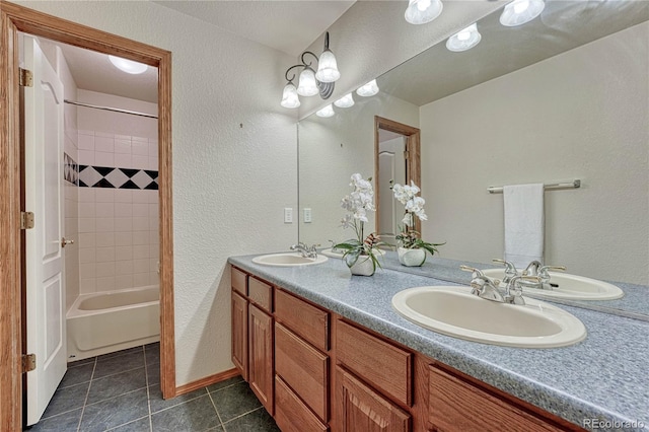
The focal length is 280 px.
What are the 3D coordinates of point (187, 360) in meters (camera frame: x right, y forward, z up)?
(-0.87, 1.76, -0.92)

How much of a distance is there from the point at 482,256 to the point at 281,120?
1.70m

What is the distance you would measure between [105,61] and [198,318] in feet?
7.21

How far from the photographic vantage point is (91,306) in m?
2.64

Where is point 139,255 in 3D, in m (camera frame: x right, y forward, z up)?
(-2.01, 3.01, -0.42)

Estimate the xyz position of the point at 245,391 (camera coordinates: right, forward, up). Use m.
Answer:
(-0.50, 1.75, -1.11)

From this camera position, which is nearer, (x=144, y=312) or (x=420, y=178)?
(x=420, y=178)

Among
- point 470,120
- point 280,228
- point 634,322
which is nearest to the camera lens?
point 634,322

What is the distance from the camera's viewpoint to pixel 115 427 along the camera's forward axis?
1426mm

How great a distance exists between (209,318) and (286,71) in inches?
74.9

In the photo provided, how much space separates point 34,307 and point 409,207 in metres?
1.99

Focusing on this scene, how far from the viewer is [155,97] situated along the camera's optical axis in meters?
2.97

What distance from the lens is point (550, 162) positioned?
36.0 inches

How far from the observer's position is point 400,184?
144cm

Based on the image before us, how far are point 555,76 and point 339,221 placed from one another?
1.32 m

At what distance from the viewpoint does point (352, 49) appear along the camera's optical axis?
176 cm

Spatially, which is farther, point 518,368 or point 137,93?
point 137,93

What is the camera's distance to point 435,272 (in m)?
1.23

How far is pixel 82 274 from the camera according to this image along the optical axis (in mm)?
2715

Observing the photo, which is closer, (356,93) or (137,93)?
(356,93)

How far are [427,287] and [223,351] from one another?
1527 mm

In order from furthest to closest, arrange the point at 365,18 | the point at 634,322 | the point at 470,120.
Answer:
the point at 365,18, the point at 470,120, the point at 634,322

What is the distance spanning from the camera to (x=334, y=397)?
956 mm
